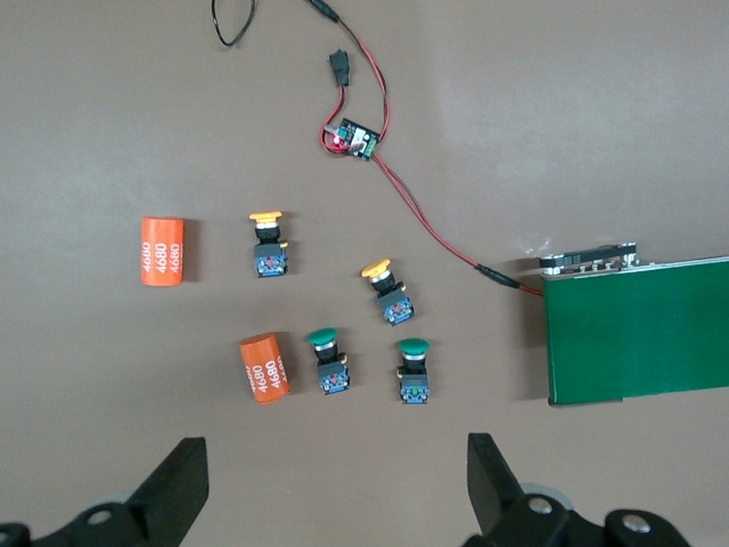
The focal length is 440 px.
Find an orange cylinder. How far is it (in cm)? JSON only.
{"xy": [163, 234], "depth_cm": 53.2}
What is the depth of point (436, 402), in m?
0.589
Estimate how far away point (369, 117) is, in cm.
53.5
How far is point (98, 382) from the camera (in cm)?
59.3
